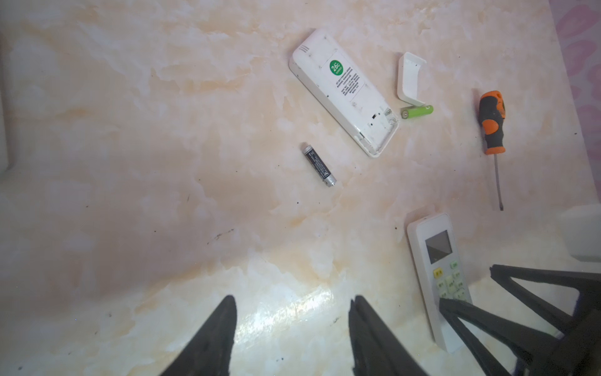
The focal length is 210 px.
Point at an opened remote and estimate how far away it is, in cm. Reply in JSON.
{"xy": [344, 94], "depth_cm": 20.5}
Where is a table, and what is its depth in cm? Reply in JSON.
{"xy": [163, 163], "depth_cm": 16.3}
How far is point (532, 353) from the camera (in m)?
0.134
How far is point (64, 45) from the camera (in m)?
0.151
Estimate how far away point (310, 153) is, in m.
0.196
